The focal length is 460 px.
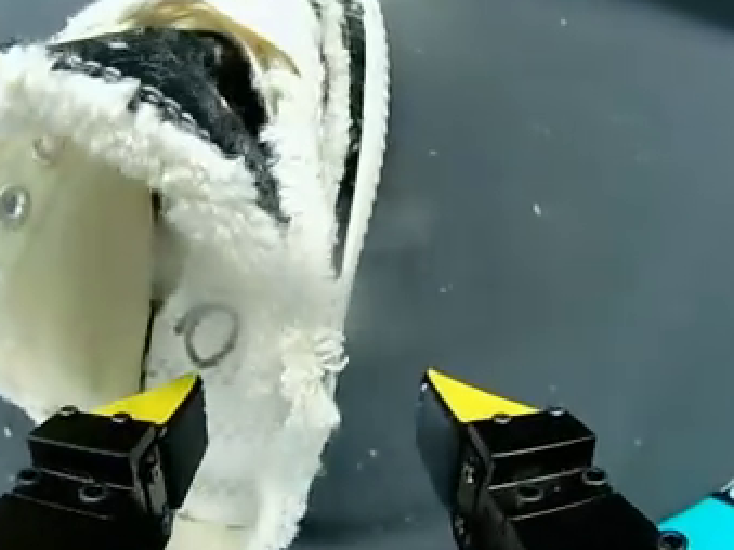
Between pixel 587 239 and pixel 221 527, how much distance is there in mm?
190

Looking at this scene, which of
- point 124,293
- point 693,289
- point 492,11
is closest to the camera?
point 124,293

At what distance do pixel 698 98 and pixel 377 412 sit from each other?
235 mm

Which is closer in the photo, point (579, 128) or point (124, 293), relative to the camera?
point (124, 293)

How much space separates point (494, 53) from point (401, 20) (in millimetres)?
43

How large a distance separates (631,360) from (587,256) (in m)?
0.060

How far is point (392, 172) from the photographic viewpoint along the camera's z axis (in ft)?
0.565

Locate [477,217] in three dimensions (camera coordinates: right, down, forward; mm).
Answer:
(44, -22, 179)

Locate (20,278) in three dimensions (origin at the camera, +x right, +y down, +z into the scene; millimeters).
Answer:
(-86, 4, 91)

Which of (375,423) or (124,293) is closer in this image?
(124,293)

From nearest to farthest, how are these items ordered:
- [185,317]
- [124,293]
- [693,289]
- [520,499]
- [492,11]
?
[520,499] → [124,293] → [185,317] → [492,11] → [693,289]

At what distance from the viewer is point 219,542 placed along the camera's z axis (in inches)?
5.64

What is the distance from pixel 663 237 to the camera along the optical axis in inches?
7.59

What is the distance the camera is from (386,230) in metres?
0.173

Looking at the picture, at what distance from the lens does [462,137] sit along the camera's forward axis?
0.575 feet

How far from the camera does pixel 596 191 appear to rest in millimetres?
186

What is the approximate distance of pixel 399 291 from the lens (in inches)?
6.93

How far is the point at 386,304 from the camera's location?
176 mm

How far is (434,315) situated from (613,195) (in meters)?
0.101

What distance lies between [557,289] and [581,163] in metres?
0.056

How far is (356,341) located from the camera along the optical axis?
175mm

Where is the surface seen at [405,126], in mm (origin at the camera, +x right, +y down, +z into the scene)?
(16, -57, 172)
